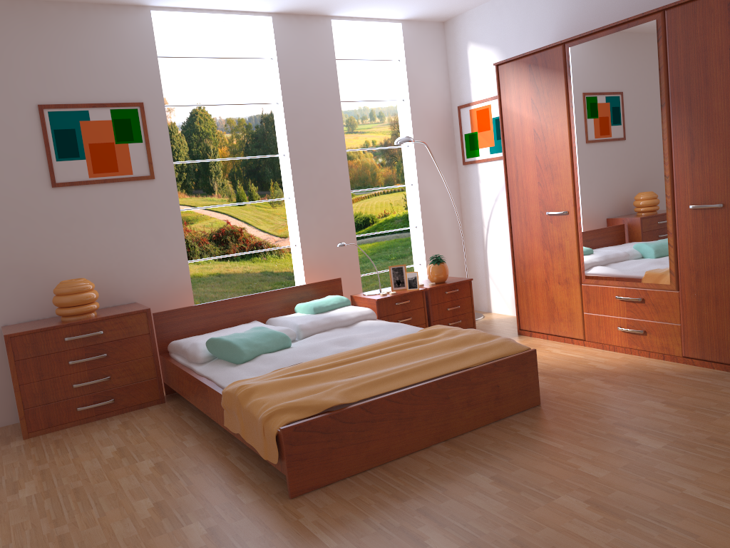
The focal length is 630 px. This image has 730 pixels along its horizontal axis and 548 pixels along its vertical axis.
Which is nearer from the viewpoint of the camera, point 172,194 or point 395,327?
point 395,327

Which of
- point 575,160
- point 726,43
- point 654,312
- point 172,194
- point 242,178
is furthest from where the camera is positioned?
point 242,178

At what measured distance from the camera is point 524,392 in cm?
319

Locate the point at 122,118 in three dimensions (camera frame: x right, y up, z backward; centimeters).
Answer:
(-162, 104, -422)

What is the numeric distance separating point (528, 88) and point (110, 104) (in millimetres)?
2799

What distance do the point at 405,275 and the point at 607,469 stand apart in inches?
98.4

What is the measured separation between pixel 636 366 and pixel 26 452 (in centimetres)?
347

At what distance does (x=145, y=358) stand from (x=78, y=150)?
1.42 metres

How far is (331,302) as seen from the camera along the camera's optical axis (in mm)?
4450

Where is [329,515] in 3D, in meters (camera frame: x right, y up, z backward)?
(-0.13, -0.91, -2.37)

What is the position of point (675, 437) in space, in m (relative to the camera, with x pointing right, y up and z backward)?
(1.33, -0.70, -2.71)

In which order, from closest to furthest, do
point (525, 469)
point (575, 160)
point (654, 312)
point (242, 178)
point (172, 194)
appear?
point (525, 469) → point (654, 312) → point (575, 160) → point (172, 194) → point (242, 178)

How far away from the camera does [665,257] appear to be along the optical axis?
3632 millimetres

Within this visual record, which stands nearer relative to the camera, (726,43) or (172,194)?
(726,43)

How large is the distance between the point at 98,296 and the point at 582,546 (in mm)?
3137

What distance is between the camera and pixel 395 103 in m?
7.27

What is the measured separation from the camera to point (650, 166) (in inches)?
143

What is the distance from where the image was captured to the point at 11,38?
387 centimetres

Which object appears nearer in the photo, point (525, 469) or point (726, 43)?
point (525, 469)

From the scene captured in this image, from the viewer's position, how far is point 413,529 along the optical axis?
221 cm

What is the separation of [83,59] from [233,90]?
8.97 ft

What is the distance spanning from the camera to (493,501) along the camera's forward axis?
2.33 meters

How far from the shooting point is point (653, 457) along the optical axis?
2.55 metres
